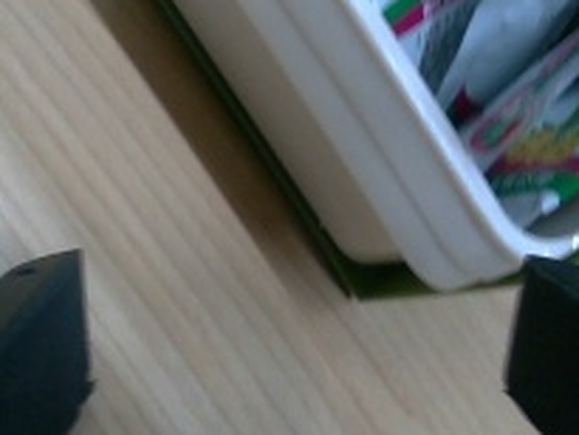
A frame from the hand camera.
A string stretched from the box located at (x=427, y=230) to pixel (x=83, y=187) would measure 69 mm.
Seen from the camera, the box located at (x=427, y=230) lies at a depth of 114 mm.
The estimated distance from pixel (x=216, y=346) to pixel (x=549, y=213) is 73 mm.
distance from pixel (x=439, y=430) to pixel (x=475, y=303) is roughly 62 mm
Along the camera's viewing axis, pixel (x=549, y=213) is 122 mm out.
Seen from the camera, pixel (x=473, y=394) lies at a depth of 205 mm.
